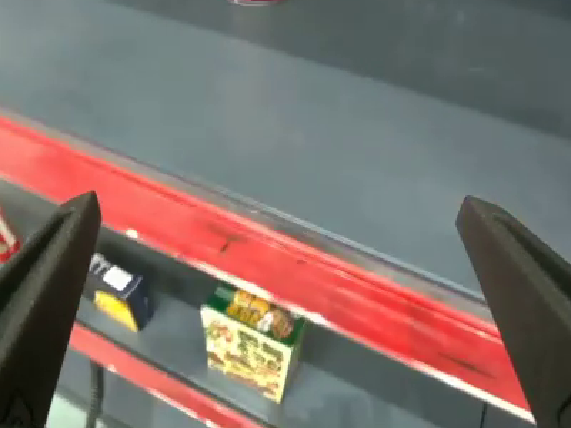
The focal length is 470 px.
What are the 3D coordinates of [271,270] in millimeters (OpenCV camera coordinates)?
(-7, 31, 255)

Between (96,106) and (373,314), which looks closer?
(373,314)

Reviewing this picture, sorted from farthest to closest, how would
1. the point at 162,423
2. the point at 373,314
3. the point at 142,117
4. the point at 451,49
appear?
the point at 162,423 > the point at 451,49 > the point at 142,117 > the point at 373,314

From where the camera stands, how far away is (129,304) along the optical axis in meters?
0.56

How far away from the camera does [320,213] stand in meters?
0.25

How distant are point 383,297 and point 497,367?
0.06 metres

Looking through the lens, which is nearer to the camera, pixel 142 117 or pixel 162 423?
pixel 142 117

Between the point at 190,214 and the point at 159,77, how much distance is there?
0.373 ft

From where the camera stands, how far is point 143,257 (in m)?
0.69

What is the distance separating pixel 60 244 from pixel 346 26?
0.32 metres

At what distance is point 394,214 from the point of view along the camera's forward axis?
25.7 cm

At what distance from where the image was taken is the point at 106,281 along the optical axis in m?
0.55

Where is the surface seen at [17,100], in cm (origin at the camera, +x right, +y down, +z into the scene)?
(-17.3, -7.4, 29.3)

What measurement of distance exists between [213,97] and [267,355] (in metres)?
0.30

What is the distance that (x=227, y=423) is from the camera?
0.58 m

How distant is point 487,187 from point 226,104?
164 mm

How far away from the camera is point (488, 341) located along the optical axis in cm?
22.6

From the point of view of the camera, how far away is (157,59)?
1.073 feet

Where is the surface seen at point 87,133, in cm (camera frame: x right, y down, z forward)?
(-12.0, -4.9, 27.8)

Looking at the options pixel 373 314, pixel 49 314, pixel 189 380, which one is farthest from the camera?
pixel 189 380

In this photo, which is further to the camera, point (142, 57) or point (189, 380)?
point (189, 380)

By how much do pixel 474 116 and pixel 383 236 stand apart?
0.12 meters

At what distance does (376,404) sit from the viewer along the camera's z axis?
58.5 cm
